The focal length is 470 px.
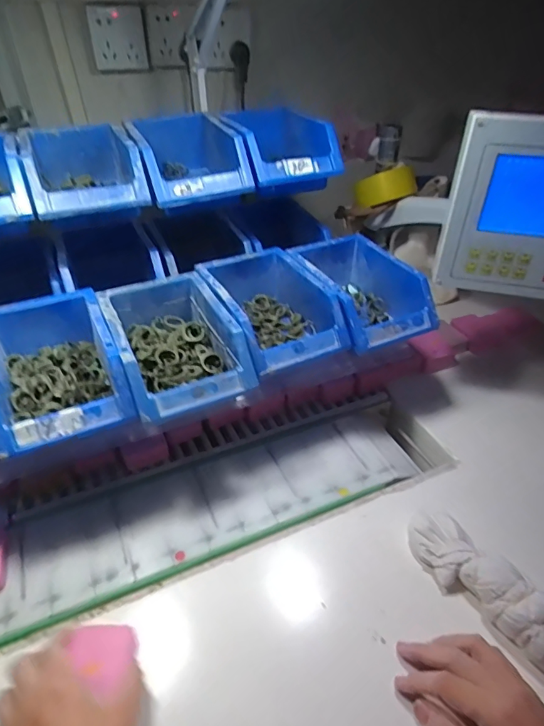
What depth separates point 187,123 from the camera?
67.7cm

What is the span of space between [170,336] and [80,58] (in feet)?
1.948

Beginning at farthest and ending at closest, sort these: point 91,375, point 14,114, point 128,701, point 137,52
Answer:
point 137,52 → point 14,114 → point 91,375 → point 128,701

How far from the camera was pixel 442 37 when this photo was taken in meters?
0.788

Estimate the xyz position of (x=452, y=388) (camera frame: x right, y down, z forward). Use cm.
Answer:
(26.2, 3.7, 68.2)

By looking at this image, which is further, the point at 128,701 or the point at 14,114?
the point at 14,114

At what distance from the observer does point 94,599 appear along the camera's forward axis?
0.440 meters

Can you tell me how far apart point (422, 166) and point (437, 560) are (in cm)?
89.0

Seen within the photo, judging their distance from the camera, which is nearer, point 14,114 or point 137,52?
point 14,114

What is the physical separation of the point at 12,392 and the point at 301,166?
431 mm

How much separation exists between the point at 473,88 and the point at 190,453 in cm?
72.6

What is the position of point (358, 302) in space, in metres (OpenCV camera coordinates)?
(0.121, -0.085, 0.656)

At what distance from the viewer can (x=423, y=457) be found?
611 millimetres

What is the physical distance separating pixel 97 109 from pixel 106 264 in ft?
1.149

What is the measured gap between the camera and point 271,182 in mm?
591

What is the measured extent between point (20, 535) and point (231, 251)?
469mm

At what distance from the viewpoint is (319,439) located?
0.589 metres

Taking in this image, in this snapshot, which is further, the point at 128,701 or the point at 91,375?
the point at 91,375

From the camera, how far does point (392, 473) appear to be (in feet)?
1.815

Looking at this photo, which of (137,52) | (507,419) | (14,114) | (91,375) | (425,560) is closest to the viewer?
(425,560)

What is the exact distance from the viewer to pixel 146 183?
54.2 cm

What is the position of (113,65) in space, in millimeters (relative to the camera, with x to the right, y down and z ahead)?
(-269, -505, 795)

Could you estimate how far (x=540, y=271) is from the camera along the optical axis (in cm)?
52.1
